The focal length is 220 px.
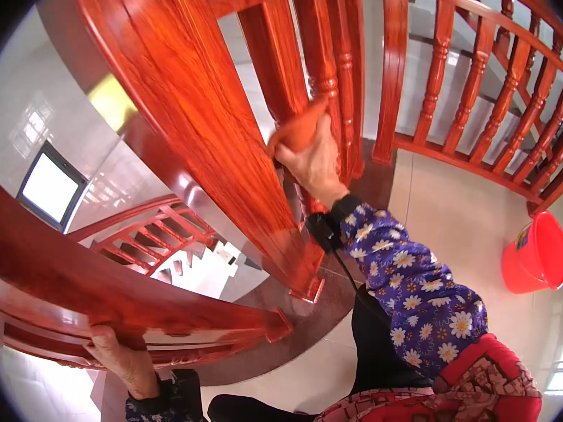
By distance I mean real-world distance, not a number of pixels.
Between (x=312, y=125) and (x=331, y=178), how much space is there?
0.084 metres

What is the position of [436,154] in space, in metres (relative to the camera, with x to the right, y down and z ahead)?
(0.651, -0.244, 0.720)

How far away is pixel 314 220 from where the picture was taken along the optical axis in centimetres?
32.3

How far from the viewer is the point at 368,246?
269 mm

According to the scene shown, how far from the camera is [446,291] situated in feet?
0.641

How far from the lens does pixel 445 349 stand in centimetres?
13.3

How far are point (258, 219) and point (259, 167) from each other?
5.2 centimetres

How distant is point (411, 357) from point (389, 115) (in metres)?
0.788

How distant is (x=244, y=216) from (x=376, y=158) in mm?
880

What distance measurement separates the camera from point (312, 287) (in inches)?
27.08

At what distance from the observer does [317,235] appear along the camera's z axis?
1.058ft

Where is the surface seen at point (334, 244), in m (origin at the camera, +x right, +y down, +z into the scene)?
(0.078, 0.050, 0.316)

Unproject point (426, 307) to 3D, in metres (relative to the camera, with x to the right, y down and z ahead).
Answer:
(0.162, 0.108, 0.185)

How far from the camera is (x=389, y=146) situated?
83.1 centimetres

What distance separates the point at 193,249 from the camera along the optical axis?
2.136m

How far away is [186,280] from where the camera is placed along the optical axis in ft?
5.908

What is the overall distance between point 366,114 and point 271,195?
3.337 ft

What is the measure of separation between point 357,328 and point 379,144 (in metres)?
0.742
